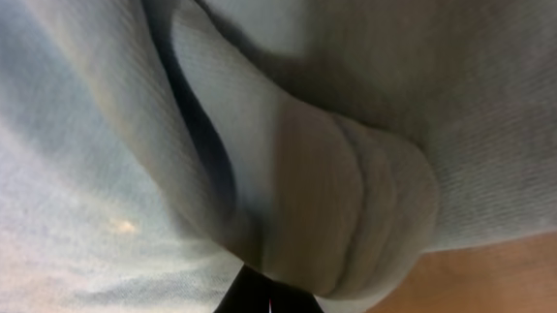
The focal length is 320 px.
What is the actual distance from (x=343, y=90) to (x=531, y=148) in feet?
0.160

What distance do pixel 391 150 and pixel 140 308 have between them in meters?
0.120

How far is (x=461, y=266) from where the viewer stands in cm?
9.6

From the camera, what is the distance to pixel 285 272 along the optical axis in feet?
0.252

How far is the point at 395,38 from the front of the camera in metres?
0.079

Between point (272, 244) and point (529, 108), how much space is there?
75mm

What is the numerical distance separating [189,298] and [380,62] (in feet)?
0.358

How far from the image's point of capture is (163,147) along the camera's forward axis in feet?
0.293

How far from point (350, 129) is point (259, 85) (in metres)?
0.027

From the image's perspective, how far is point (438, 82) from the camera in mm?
80

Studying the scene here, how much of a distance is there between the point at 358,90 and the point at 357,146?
0.015 m

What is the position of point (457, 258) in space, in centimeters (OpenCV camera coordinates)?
(5.4, 3.1, 9.6)

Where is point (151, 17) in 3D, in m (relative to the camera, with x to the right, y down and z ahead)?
(-0.033, -0.036, 0.080)

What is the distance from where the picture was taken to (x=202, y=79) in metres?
0.085

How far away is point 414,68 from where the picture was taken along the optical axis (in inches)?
3.17

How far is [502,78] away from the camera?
77 millimetres

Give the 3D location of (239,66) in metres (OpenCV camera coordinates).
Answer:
(-0.010, -0.024, 0.084)

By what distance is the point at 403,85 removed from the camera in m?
0.083
